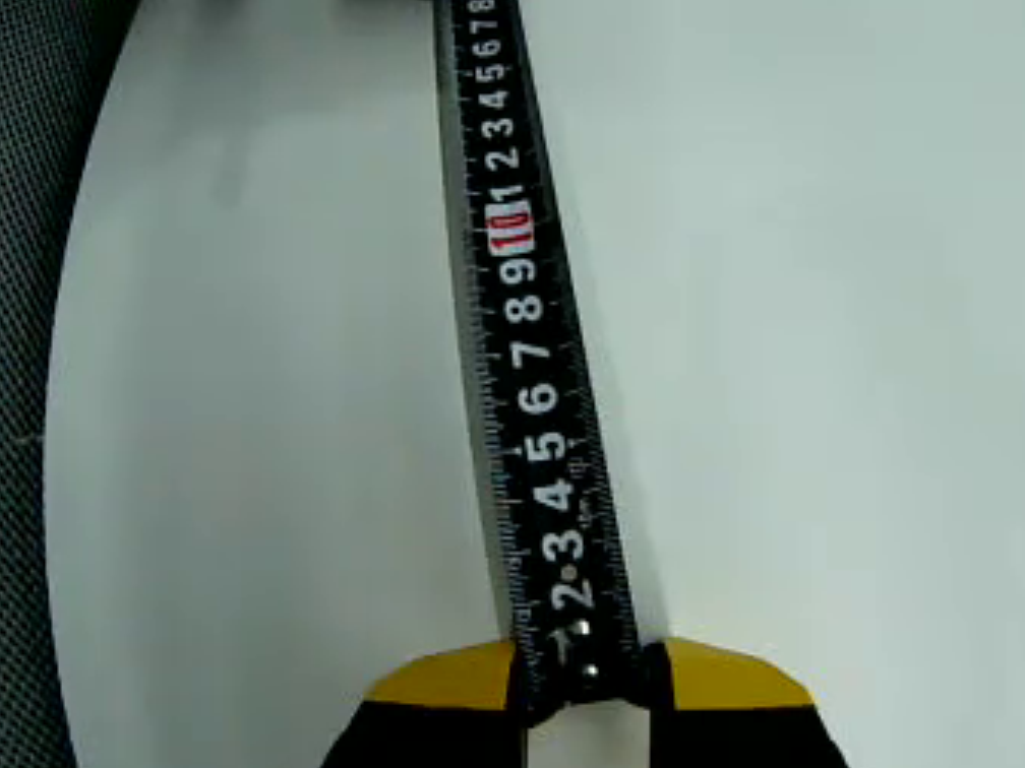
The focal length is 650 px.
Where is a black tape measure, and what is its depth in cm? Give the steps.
Location: (538, 443)
Opposite edges: (465, 351), (579, 329)
Size in the image = sqrt((579 - 465)^2 + (351 - 329)^2) = 116 px
Actual size ≈ 2.3 cm
Distance = focal length * actual size / size in the image = 650 * 2.3 / 116 = 12.9 cm
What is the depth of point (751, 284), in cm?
15.3
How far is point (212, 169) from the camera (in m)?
0.167
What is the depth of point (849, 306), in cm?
15.2
